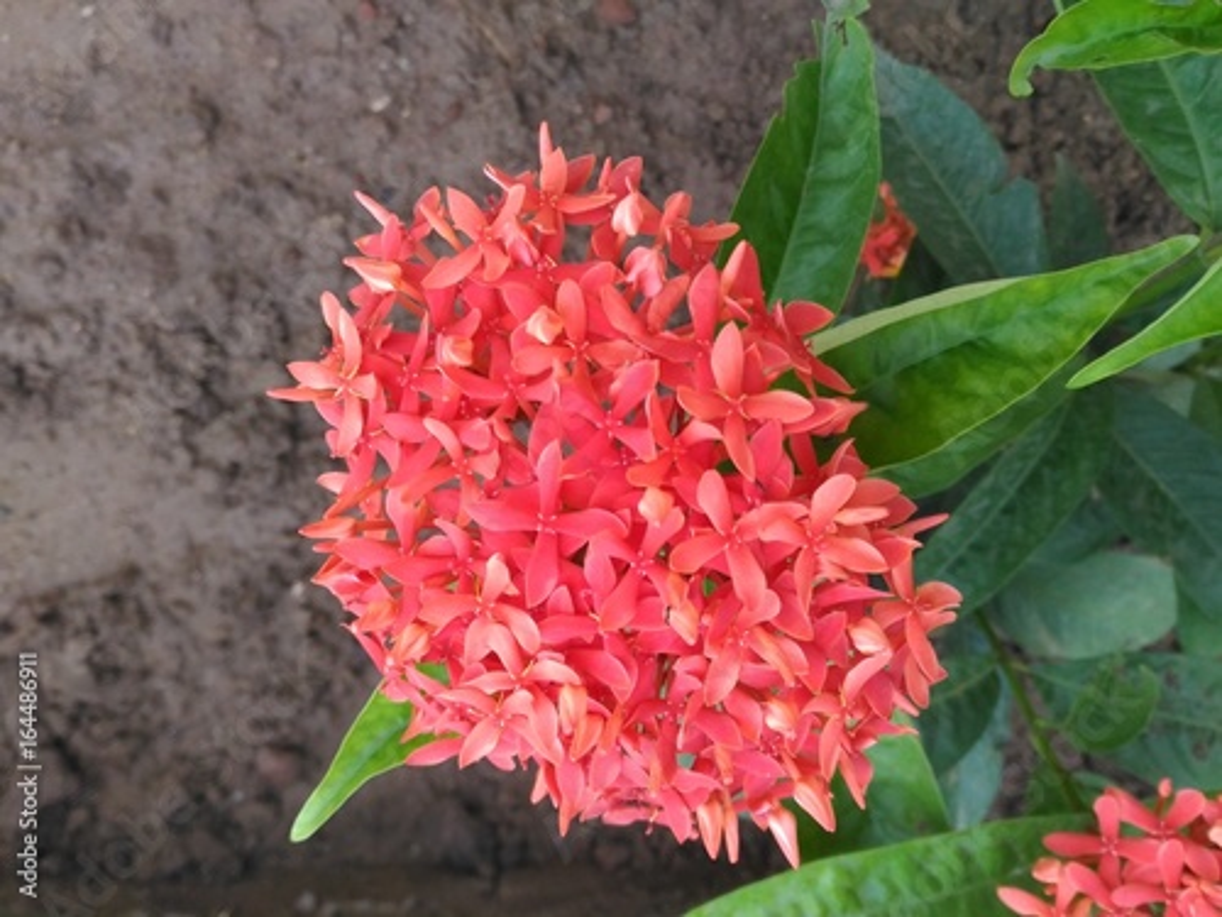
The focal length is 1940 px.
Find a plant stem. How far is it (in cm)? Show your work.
Pixel: (1030, 715)
Edge pixels: (978, 615), (1083, 810)
Span in pixels = √((1083 − 978)² + (810 − 615)²) = 221 px
Actual span ≈ 4.1 cm
Depth = focal length × actual span ÷ span in pixels = 1940 × 4.1 ÷ 221 = 36.0 cm
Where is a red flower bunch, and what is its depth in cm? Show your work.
Pixel: (609, 509)
Edge pixels: (367, 201), (829, 825)
Span in pixels = √((829 − 367)² + (825 − 201)²) = 776 px
Actual span ≈ 11.2 cm
Depth = focal length × actual span ÷ span in pixels = 1940 × 11.2 ÷ 776 = 28.0 cm
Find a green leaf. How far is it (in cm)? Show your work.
Pixel: (976, 360)
Edge pixels: (854, 424), (1191, 243)
Span in pixels = √((1191 − 854)² + (424 − 243)²) = 383 px
Actual span ≈ 5.6 cm
Depth = focal length × actual span ÷ span in pixels = 1940 × 5.6 ÷ 383 = 28.4 cm
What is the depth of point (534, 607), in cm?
27.7
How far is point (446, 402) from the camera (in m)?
0.283
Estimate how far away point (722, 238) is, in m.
0.296
